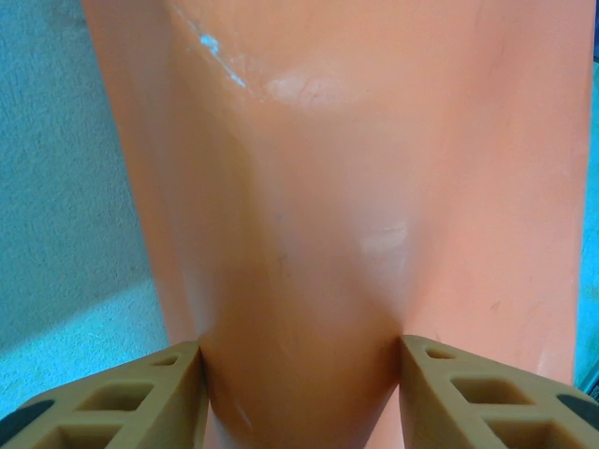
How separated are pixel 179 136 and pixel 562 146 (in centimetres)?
12.7

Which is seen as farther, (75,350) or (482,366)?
(75,350)

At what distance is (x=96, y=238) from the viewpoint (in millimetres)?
107

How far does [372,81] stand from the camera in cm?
7.0

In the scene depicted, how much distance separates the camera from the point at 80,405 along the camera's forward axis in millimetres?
64

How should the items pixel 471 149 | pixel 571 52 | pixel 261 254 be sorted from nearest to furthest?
1. pixel 261 254
2. pixel 471 149
3. pixel 571 52

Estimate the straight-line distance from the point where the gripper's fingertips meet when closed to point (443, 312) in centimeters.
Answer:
4.1

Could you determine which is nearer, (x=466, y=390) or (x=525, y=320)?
(x=466, y=390)

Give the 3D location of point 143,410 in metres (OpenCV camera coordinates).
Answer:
(-0.026, 0.032, 0.061)

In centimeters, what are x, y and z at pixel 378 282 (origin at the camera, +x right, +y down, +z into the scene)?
(1.8, 1.3, 7.8)

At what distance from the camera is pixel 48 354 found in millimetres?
104

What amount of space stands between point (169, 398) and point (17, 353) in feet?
0.207

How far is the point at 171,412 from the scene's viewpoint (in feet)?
0.218

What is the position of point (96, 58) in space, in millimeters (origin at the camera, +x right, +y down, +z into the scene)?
(-55, -45, 100)

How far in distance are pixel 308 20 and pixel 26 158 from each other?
0.082m

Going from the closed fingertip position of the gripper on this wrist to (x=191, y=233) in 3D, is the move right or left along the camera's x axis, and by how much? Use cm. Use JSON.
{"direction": "left", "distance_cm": 2.1}

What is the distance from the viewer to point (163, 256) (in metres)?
0.114

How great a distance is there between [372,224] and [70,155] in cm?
8.5

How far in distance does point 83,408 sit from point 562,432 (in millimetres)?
79

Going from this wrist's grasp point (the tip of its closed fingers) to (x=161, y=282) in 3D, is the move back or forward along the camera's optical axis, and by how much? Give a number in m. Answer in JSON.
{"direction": "forward", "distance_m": 0.023}

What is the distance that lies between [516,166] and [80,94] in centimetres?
12.8

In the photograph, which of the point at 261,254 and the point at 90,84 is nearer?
the point at 261,254

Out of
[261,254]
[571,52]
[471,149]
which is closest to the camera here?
[261,254]

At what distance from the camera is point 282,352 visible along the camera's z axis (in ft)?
0.231

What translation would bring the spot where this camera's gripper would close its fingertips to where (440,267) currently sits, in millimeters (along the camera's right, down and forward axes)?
(37, -22, 1)

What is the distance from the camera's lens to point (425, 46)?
7.8cm

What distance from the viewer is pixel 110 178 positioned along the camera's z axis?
0.107m
